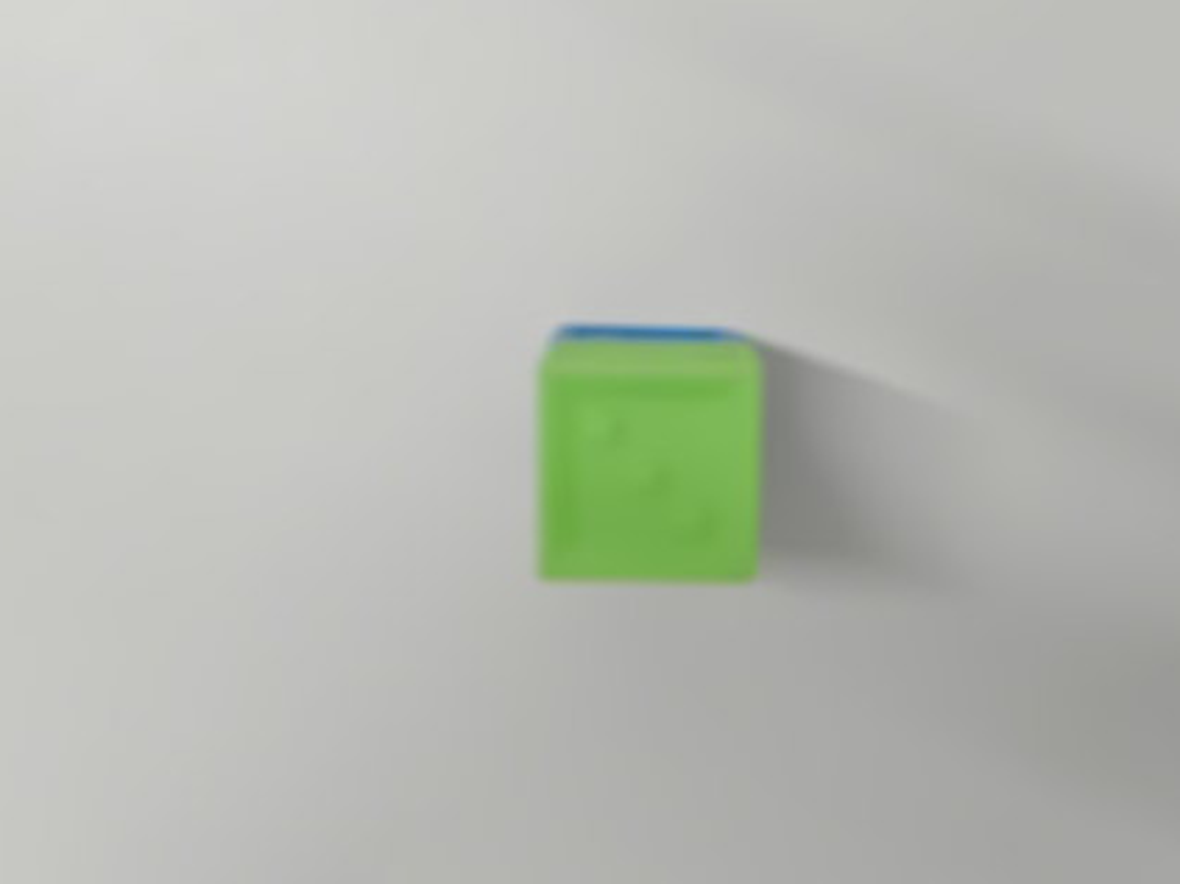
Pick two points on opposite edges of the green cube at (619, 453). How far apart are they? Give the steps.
Real size ≈ 5.2 cm
Edge pixels: (542, 453), (760, 453)
Size in pixels = 760 - 542 = 218 px
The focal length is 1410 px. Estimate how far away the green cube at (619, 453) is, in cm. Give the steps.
Depth = focal length * real size / size in pixels = 1410 * 5.2 / 218 = 33.6 cm
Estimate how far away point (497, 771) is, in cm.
47.0
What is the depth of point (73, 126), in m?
0.41
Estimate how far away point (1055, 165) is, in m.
0.42
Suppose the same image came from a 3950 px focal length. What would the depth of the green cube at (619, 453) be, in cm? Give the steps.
Depth = focal length * real size / size in pixels = 3950 * 5.2 / 218 = 94.2 cm
